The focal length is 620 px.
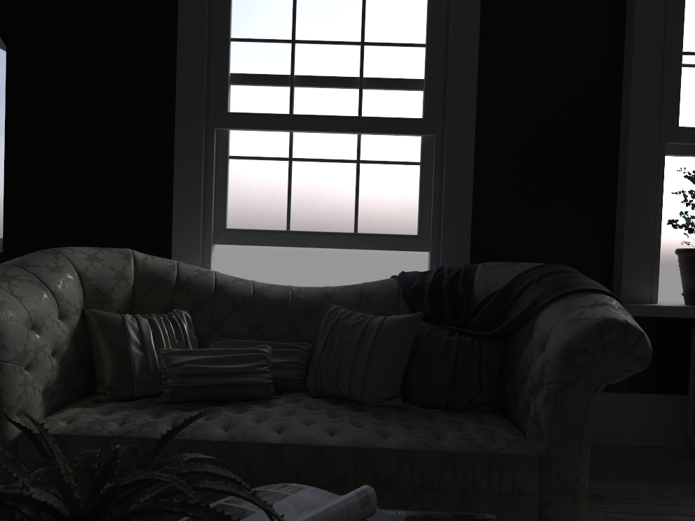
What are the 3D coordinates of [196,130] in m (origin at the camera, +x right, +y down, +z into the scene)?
(-0.93, -0.80, 3.83)

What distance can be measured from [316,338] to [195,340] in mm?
619

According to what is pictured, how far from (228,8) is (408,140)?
1373 millimetres

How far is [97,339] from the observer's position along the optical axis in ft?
9.43

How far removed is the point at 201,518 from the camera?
68 cm

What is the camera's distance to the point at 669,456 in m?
3.72

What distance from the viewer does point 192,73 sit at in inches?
151

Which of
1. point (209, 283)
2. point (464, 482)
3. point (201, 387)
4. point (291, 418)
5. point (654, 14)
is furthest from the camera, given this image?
point (654, 14)

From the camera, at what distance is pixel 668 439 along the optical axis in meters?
3.90

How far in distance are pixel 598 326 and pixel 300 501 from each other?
153cm

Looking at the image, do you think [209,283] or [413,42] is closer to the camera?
[209,283]

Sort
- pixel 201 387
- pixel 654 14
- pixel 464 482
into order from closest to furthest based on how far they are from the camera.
pixel 464 482, pixel 201 387, pixel 654 14

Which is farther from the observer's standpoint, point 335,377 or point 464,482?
point 335,377

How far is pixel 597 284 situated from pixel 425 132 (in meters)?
1.58

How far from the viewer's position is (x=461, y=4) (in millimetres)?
3806

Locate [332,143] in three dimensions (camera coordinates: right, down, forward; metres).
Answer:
(-0.10, -0.74, 3.93)

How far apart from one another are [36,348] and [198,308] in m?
0.87

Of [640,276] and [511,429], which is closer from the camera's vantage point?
[511,429]

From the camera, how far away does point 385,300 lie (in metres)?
3.29

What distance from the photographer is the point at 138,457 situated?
1.04 metres

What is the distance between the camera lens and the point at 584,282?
2.70 metres

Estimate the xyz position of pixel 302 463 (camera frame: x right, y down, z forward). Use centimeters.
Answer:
(-17, 76, 231)

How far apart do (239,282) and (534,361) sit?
164cm
